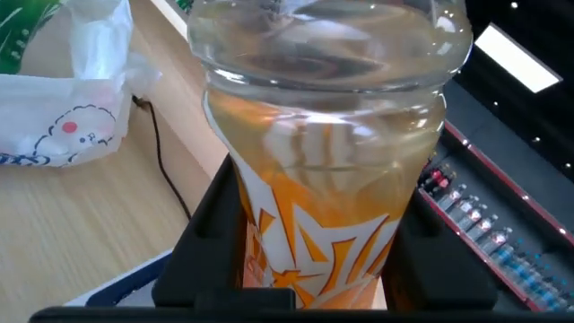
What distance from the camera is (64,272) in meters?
0.194

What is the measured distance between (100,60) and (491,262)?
75.70 inches

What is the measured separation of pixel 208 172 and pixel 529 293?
5.992ft

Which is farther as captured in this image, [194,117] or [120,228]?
[194,117]

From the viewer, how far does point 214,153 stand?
1.637ft

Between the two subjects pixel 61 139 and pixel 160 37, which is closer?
pixel 61 139

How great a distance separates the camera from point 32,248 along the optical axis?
190 mm

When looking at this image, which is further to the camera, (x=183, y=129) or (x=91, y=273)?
(x=183, y=129)

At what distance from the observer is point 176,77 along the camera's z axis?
54.0 cm

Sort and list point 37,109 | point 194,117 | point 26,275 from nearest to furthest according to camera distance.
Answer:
point 26,275 < point 37,109 < point 194,117

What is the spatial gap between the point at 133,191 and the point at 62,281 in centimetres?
12.6

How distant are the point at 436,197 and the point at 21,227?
186.7cm

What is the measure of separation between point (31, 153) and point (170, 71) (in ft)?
1.122

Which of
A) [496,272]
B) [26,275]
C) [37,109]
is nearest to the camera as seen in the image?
[26,275]

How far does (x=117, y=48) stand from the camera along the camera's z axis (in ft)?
1.045

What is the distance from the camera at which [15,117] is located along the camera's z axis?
23.0cm

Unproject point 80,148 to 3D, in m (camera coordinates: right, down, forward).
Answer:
(-0.192, -0.014, 0.272)

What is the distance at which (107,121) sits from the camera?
0.291 metres

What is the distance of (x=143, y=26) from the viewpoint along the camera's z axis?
1.874ft

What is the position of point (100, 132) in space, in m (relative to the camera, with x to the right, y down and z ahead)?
(-0.183, -0.031, 0.286)

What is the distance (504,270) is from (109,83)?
1.946 metres

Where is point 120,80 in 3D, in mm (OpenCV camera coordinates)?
(-173, -87, 304)

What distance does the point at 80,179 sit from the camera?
0.862ft
